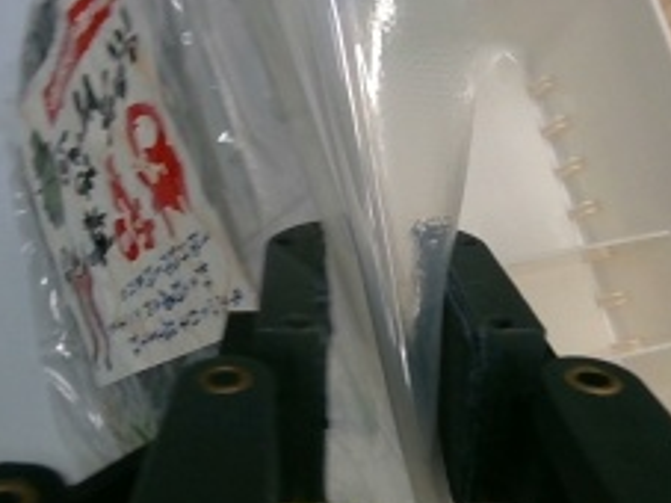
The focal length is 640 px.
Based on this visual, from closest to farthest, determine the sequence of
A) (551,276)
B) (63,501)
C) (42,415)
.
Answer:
1. (63,501)
2. (42,415)
3. (551,276)

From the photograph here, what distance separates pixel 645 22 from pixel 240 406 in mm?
304

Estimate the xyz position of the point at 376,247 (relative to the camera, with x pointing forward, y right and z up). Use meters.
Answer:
(0.086, 0.005, 0.001)

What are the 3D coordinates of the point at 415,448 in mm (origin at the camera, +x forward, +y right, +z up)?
(84, 10, -25)

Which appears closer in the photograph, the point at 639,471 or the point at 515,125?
the point at 639,471

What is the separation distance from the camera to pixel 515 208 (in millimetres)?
350

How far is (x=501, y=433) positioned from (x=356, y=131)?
4.3 cm

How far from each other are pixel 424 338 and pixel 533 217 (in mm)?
284

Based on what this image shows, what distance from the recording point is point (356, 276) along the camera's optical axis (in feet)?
0.286

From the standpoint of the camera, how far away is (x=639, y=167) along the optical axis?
313mm

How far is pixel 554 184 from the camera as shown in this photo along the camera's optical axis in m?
0.359

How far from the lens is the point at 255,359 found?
0.075 meters

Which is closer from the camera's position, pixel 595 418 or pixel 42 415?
pixel 595 418

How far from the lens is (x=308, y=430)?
7.6 cm

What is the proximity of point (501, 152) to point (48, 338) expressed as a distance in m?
0.250

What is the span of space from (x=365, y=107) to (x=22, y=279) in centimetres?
24.5

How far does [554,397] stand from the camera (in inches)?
2.64

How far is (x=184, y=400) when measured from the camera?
6.5 centimetres

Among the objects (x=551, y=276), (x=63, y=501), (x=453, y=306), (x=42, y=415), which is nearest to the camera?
(x=63, y=501)

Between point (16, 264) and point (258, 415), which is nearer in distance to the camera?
point (258, 415)

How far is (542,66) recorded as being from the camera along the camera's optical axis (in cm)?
36.5

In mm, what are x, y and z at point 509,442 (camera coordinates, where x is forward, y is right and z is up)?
(78, 21, -23)
